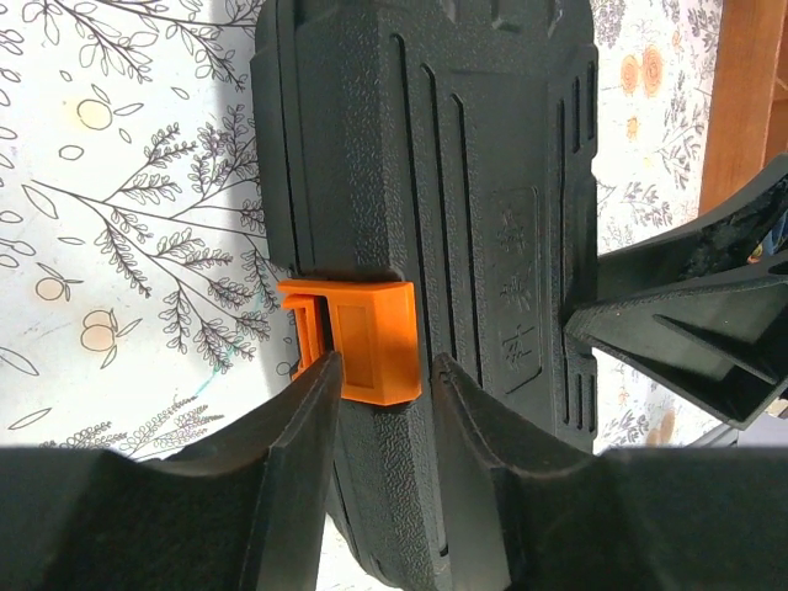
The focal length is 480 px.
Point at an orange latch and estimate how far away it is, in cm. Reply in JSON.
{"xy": [373, 329], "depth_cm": 13.8}
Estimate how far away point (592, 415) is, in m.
0.235
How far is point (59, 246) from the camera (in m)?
0.143
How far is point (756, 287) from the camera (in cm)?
17.6
